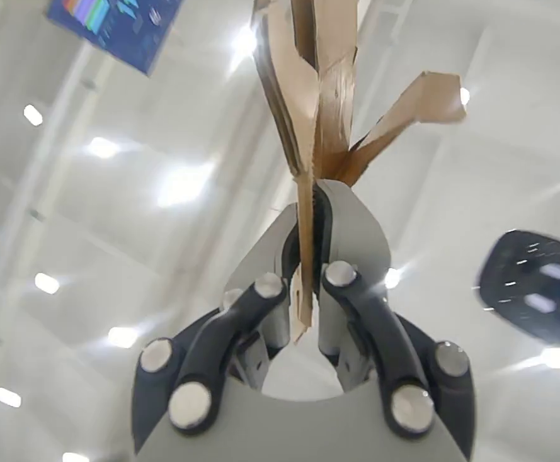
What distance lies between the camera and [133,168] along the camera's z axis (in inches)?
173.19

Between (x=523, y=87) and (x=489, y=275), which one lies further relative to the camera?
(x=523, y=87)

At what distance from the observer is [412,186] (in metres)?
3.735

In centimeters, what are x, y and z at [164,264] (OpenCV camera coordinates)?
(-163.6, 46.4, 448.4)

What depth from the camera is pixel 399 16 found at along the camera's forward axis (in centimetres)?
385.4

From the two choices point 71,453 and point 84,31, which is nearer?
point 84,31

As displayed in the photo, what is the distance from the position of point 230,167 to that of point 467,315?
348.0cm

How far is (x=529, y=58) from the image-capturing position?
3.280 meters

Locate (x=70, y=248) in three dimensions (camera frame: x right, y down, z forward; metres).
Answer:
(-3.158, 0.259, 4.656)

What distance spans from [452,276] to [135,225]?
4.307m

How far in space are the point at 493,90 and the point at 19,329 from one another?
7.665 metres

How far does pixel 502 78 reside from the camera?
3386 mm

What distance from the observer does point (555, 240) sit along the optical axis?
1.439 ft

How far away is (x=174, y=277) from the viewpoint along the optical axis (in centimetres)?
448.9

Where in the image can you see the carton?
(315, 78)

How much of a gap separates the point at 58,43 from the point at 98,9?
6.395 feet

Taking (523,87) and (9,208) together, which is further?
(9,208)

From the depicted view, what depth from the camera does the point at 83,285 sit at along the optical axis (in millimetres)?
4683
